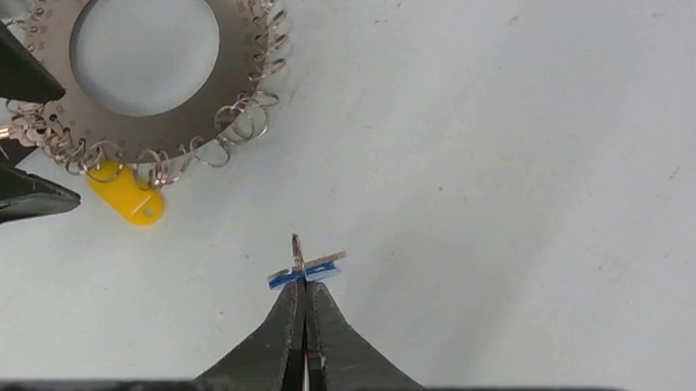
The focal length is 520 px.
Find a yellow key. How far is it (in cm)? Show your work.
Position in the image: (129, 196)
Endpoints: (96, 168), (159, 219)
Span in pixels = √((159 − 96)² + (219 − 168)²) = 81 px
Actual span ≈ 4.5 cm
Depth = focal length × actual span ÷ span in pixels = 520 × 4.5 ÷ 81 = 28.9 cm
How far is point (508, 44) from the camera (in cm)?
28.4
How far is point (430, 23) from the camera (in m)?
0.288
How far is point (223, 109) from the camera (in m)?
0.283
